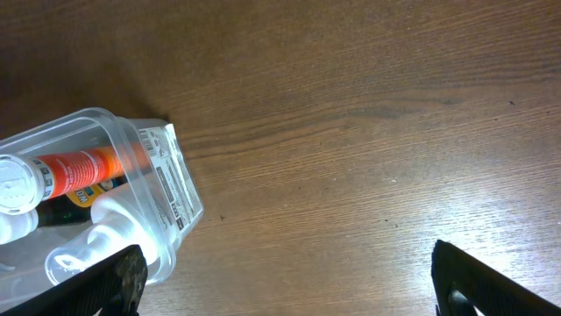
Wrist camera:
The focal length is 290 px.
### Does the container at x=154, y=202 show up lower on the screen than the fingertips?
No.

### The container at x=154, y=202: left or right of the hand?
Left.

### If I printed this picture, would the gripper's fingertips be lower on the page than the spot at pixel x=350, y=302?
No.

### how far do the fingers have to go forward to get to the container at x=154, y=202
10.9 centimetres.

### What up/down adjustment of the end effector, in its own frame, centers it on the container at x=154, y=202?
Down 5.0 centimetres.

